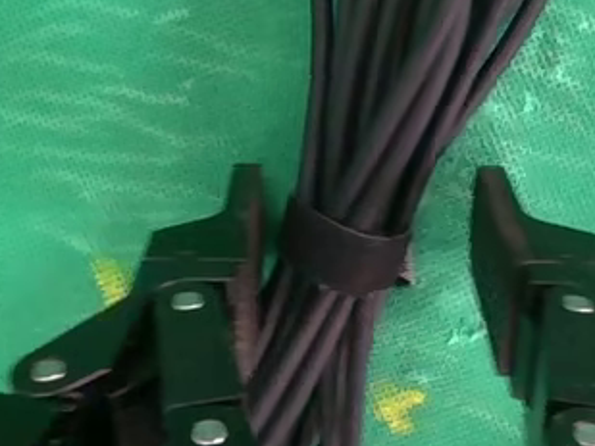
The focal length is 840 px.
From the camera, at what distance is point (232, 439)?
95mm

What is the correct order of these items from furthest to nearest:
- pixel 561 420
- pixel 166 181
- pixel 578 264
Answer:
pixel 166 181, pixel 578 264, pixel 561 420

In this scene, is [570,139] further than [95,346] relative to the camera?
Yes

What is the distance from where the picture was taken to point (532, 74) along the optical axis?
16.1 cm

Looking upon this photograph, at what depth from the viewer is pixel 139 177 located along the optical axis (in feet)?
0.557

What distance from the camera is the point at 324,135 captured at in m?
0.150

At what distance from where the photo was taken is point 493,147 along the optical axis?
0.165 meters

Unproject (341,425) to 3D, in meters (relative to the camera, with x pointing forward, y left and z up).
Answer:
(0.165, -0.009, -0.039)

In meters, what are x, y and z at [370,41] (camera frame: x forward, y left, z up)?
(0.144, -0.013, 0.032)

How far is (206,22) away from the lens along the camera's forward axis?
161mm

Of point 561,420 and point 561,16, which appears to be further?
point 561,16

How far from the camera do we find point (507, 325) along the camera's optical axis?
5.25 inches

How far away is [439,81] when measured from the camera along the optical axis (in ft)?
0.464

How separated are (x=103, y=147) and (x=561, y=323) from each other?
0.097 metres

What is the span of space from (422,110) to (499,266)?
30 millimetres

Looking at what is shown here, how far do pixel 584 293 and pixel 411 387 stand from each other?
6.6 cm

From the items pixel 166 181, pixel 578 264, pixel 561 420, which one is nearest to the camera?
pixel 561 420

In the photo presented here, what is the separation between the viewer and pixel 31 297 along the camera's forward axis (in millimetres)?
177

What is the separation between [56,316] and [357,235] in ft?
0.232

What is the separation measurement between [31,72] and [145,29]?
2.4 centimetres

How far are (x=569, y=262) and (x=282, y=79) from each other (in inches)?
2.62

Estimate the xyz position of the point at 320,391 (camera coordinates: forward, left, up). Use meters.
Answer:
(0.164, -0.005, -0.033)
